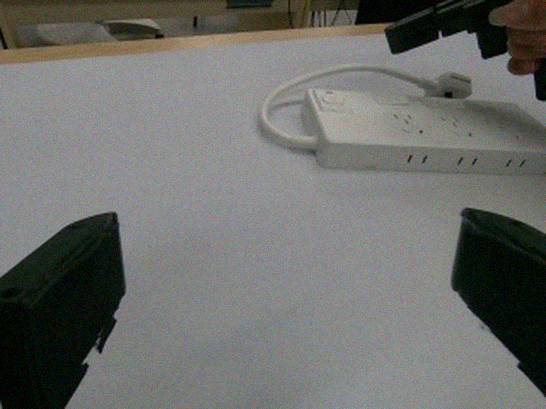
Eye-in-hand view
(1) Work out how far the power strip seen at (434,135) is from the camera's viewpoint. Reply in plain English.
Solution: About 0.305 metres.
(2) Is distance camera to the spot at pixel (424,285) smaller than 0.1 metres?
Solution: no
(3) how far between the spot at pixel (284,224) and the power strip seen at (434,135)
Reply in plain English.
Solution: Somewhere around 0.154 metres.
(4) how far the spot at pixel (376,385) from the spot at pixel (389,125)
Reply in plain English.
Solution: The distance is about 0.206 metres.
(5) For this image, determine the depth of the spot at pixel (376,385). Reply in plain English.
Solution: Estimated at 0.171 metres.
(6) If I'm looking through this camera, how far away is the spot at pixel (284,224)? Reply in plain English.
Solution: I'd say 0.241 metres.
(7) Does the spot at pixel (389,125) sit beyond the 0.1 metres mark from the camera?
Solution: yes
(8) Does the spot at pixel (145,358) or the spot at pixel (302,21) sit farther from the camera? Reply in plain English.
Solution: The spot at pixel (302,21) lies farther out.
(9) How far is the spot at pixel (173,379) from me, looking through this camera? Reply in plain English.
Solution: Around 0.159 metres.
